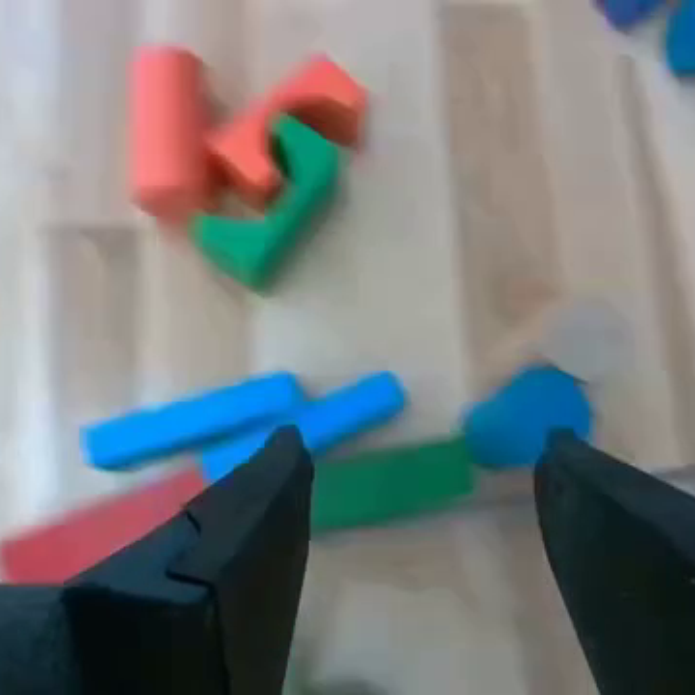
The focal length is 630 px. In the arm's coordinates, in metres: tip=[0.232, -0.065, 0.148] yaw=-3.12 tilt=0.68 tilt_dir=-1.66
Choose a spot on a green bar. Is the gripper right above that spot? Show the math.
Green bar: at (387, 481)
Going straight down, the gripper lands at: (363, 517)
Offset right in the picture ≈ 0.008 m
Offset up in the picture ≈ 0.013 m
Picture right, in the arm's axes = (cos(yaw), sin(yaw)) = (cos(-3.12), sin(-3.12)) = (-1.000, -0.022)
Picture up, in the arm's axes = (-sin(yaw), cos(yaw)) = (0.022, -1.000)
Move = offset right · picture right + offset up · picture up = 0.008 · (-1.000, -0.022) + 0.013 · (0.022, -1.000) = (-0.008, -0.013) m
Goal = tip + move = (0.232, -0.065) + (-0.008, -0.013) = (0.224, -0.078) m
Distance to move = √((-0.008)² + (-0.013)²) = 0.015 m
Lined up (within 0.02 m)? 0.015 < 0.02, so yes
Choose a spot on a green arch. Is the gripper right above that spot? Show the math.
Green arch: at (269, 221)
Going straight down, the gripper lands at: (363, 517)
Offset right in the picture ≈ -0.037 m
Offset up in the picture ≈ 0.106 m
Picture right, in the arm's axes = (cos(yaw), sin(yaw)) = (cos(-3.12), sin(-3.12)) = (-1.000, -0.022)
Picture up, in the arm's axes = (-sin(yaw), cos(yaw)) = (0.022, -1.000)
Move = offset right · picture right + offset up · picture up = -0.037 · (-1.000, -0.022) + 0.106 · (0.022, -1.000) = (0.039, -0.105) m
Goal = tip + move = (0.232, -0.065) + (0.039, -0.105) = (0.271, -0.170) m
Distance to move = √(0.039² + (-0.105)²) = 0.112 m
Lined up (within 0.02 m)? 0.112 ≥ 0.02, so no
